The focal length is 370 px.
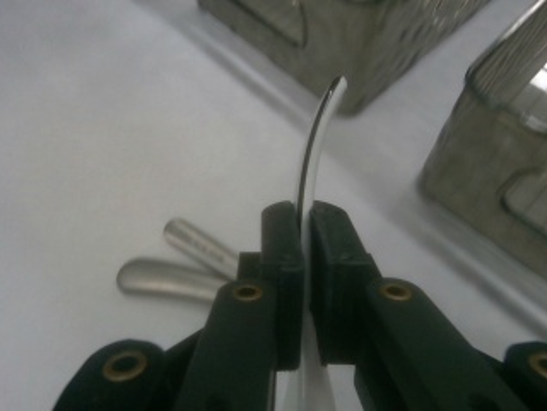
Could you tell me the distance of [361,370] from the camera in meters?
0.073

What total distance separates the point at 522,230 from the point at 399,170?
6.5 centimetres

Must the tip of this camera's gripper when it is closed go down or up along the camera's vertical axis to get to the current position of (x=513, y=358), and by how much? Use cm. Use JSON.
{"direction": "down", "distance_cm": 1.6}

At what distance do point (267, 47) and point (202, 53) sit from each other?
4.9 centimetres

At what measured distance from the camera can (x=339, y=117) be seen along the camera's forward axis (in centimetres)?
21.8

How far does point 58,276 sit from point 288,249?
0.163m

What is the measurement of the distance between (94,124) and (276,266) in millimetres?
203

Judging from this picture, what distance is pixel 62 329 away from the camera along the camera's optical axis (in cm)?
18.1

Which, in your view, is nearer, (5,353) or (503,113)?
(503,113)

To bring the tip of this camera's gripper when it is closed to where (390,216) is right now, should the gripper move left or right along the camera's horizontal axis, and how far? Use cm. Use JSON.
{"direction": "right", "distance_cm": 5.3}

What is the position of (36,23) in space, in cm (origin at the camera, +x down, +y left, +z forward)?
(-13.7, 17.8, 27.5)

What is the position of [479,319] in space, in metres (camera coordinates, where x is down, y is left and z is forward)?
(0.051, -0.093, 0.168)

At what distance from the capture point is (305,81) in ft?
0.720

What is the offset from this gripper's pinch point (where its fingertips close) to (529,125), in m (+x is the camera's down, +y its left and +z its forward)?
(-0.032, -0.074, 0.006)

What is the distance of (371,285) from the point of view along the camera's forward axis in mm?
72

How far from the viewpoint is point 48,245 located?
199 mm

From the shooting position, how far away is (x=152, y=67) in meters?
0.247

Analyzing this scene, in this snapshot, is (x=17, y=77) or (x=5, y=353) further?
(x=17, y=77)

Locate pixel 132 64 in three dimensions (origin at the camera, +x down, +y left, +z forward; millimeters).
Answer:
(-95, 95, 249)

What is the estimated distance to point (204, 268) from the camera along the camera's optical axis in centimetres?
18.7

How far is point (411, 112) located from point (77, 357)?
0.714ft

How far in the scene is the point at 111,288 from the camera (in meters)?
0.187

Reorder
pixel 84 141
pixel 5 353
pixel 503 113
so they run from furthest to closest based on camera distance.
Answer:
pixel 84 141, pixel 5 353, pixel 503 113

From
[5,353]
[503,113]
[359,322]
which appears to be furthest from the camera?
[5,353]

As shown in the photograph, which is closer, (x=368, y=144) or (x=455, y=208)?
(x=455, y=208)

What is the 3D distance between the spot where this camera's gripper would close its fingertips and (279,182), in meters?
0.094
